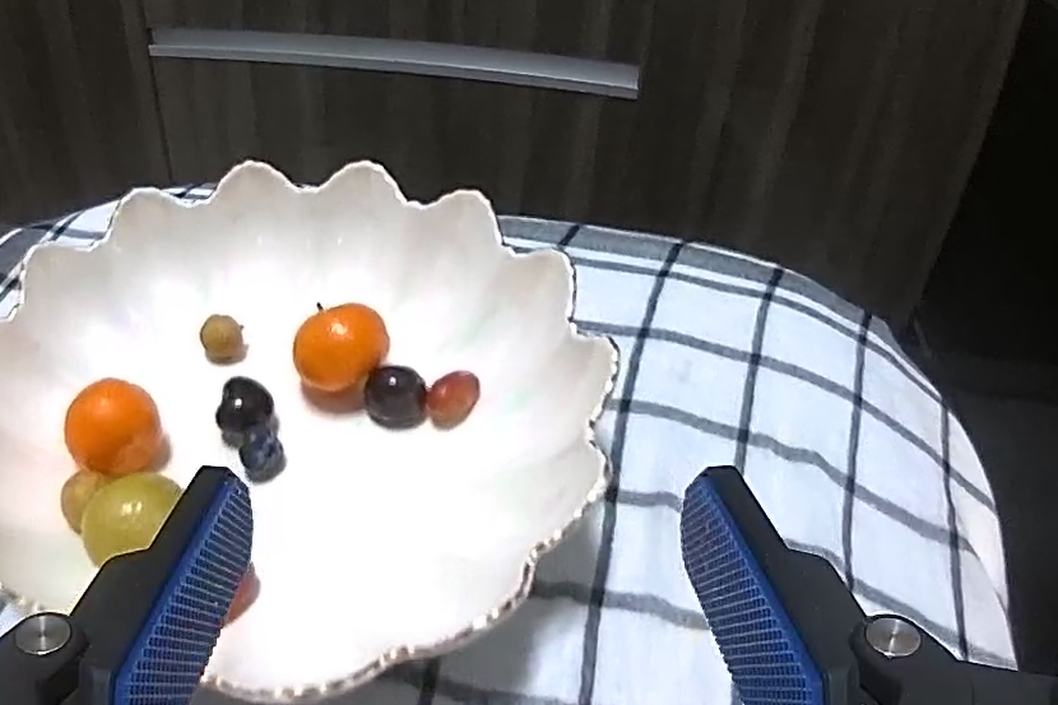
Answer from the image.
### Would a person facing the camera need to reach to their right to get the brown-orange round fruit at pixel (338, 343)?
yes

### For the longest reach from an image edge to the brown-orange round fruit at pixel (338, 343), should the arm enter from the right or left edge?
right

